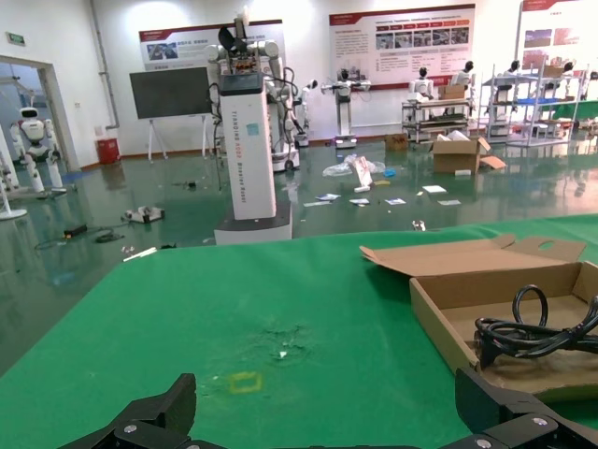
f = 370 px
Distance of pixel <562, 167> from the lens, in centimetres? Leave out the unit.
407.5
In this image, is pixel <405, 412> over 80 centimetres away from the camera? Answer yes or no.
No.
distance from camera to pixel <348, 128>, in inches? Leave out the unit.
241.3
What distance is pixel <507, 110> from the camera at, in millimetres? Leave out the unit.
5357
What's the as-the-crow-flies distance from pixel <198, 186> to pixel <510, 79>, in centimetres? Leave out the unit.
449.8
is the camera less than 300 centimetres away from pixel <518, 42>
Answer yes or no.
No.
